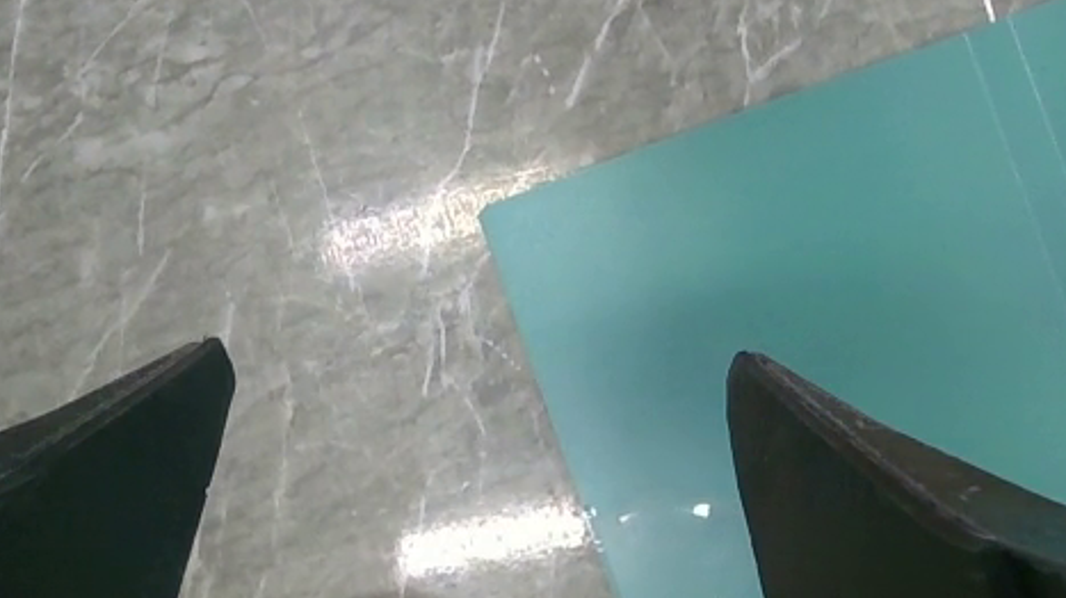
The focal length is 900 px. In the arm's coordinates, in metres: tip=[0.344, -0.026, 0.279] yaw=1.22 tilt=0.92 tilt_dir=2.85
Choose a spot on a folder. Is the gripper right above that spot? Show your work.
Folder: at (893, 231)
Where the gripper would land: (540, 322)
Error right in the image ≈ 0.158 m
Error up in the image ≈ 0.042 m
Image right, in the arm's axes = (cos(yaw), sin(yaw)) = (cos(1.22), sin(1.22)) = (0.344, 0.939)
Image up, in the arm's axes = (-sin(yaw), cos(yaw)) = (-0.939, 0.344)
Move = error right · image right + error up · image up = 0.158 · (0.344, 0.939) + 0.042 · (-0.939, 0.344) = (0.015, 0.163) m
Target = tip + move = (0.344, -0.026) + (0.015, 0.163) = (0.359, 0.137) m
Length of the move = √(0.015² + 0.163²) = 0.164 m
Lined up (within 0.02 m)? 0.164 ≥ 0.02, so no
